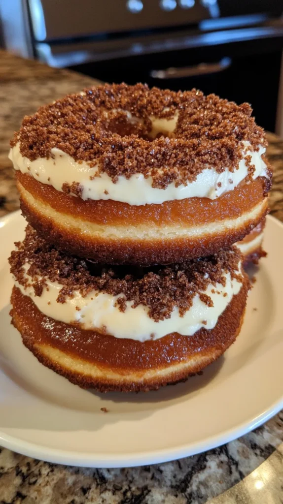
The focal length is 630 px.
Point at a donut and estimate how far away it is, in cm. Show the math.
Position in the image: (140, 174)
Opposite edges: (16, 168), (269, 176)
Apparent span = √((269 − 16)² + (176 − 168)²) = 253 px
Physical span ≈ 9.1 cm
Distance from the camera = focal length × physical span ÷ apparent span = 630 × 9.1 ÷ 253 = 22.7 cm
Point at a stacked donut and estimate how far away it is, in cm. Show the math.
Position in the image: (135, 233)
Opposite edges: (103, 389), (166, 91)
Apparent span = √((166 − 103)² + (389 − 91)²) = 305 px
Physical span ≈ 11.2 cm
Distance from the camera = focal length × physical span ÷ apparent span = 630 × 11.2 ÷ 305 = 23.1 cm
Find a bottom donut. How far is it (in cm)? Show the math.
Position in the image: (126, 314)
Opposite edges: (11, 310), (241, 320)
Apparent span = √((241 − 11)² + (320 − 310)²) = 230 px
Physical span ≈ 8.6 cm
Distance from the camera = focal length × physical span ÷ apparent span = 630 × 8.6 ÷ 230 = 23.6 cm
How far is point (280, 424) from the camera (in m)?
0.224
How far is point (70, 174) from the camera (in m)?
0.218
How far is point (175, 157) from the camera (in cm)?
21.7
